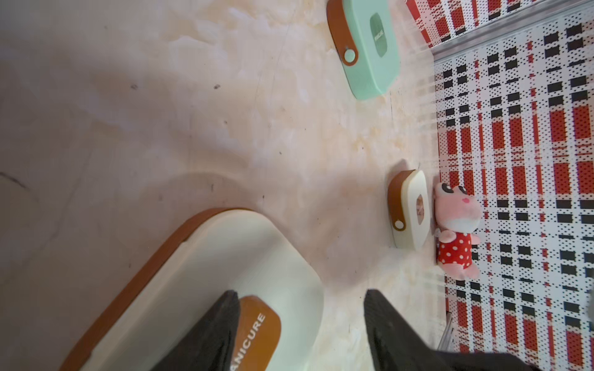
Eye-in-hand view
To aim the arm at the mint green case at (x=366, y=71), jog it 0.069 m to the right and 0.088 m up.
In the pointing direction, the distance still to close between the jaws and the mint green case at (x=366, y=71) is 0.180 m.
